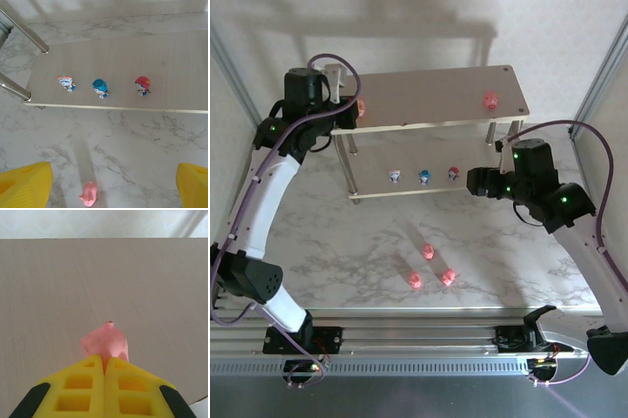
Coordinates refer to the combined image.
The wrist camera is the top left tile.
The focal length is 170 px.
What's the camera's distance to the whitish-blue at (x=66, y=82) in m? Number only.
0.398
left shift needed to align gripper with the whitish-blue at (x=66, y=82)? True or false?
True.
